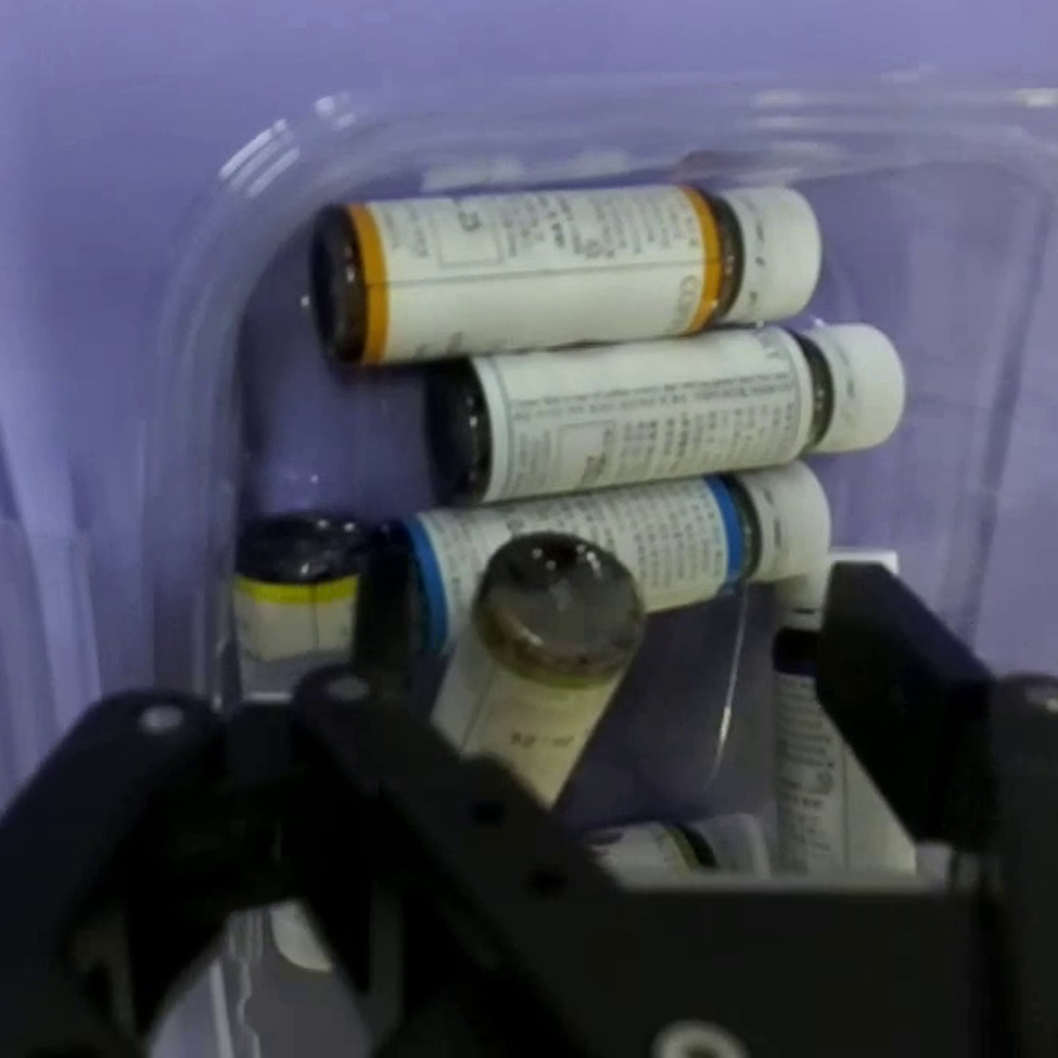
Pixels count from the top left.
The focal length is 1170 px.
What's the overall length of the small bottle at pixel (581, 265)? Tell me briefly.
Around 3.2 in, longest side.
